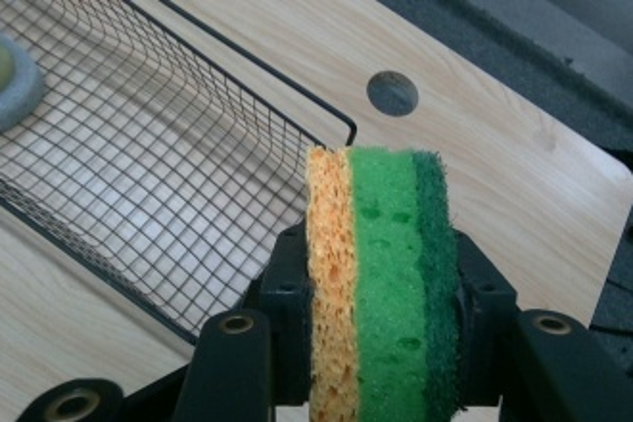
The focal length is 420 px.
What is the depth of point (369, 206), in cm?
8.2
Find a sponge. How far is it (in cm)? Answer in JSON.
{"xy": [382, 246], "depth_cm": 7.9}
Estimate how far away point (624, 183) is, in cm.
39.9
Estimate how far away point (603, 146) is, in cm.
117.0
